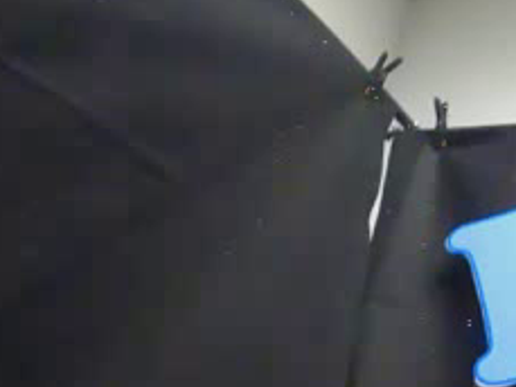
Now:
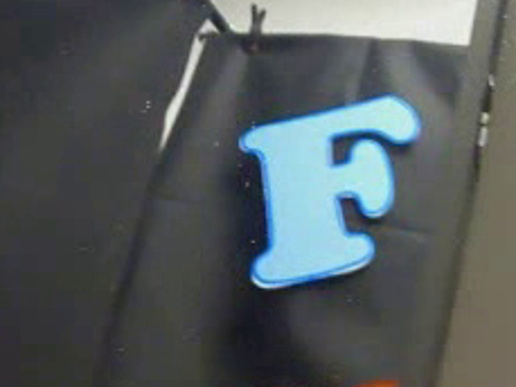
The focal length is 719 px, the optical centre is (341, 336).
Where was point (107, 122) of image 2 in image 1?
[311, 229]
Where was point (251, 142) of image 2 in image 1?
[457, 242]
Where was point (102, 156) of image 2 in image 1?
[312, 264]
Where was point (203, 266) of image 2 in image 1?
[422, 370]
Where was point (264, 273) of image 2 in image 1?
[486, 374]
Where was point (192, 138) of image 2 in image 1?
[397, 241]
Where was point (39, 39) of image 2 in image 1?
[238, 149]
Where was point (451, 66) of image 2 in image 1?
out of view
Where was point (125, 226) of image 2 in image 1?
[339, 330]
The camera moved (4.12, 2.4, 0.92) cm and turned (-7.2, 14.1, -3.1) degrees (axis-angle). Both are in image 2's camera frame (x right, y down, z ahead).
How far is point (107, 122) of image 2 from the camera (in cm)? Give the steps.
Match in image 1: (311, 229)
Lens distortion: too large to triangulate
Estimated depth ≈ 67.0 cm
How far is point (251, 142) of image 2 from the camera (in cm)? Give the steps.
Match in image 1: (457, 242)
Lens distortion: too large to triangulate
Estimated depth ≈ 75.2 cm
